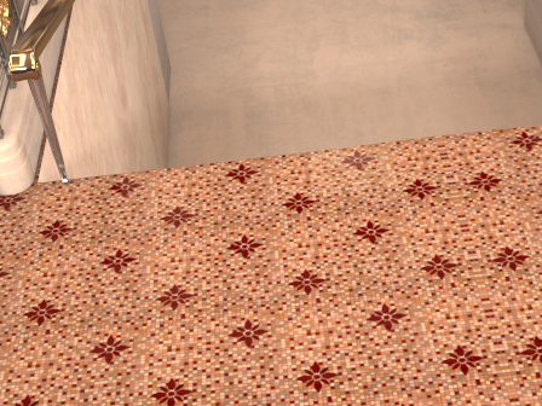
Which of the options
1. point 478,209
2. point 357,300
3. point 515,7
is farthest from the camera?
point 515,7

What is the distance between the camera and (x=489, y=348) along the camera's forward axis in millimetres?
4124

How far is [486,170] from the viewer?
196 inches

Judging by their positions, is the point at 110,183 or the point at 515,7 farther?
the point at 515,7

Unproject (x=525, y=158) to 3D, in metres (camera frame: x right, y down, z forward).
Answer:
(1.21, -0.21, 5.03)

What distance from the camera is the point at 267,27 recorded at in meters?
12.3

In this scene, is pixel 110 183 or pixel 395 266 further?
pixel 110 183

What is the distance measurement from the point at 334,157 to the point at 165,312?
4.07ft

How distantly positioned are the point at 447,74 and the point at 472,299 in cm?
705

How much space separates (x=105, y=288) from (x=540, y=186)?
6.61 ft

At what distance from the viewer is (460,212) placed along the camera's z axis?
4.78 metres

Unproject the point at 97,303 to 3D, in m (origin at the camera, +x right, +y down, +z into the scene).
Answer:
(-0.74, 0.43, 4.58)

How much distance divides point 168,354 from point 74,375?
38 cm

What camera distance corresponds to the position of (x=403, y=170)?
506 cm

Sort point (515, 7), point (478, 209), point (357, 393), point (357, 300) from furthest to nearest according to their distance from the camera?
point (515, 7), point (478, 209), point (357, 300), point (357, 393)

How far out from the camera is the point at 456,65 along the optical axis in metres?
11.2

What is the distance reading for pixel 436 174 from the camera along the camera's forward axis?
5.01 meters

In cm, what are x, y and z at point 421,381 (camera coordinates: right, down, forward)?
(58, 68, 404)

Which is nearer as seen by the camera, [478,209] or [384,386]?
[384,386]

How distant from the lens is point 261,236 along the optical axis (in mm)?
4802

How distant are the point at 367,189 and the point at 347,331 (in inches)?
36.4

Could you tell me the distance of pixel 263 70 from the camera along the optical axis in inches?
455

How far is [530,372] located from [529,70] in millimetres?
7461
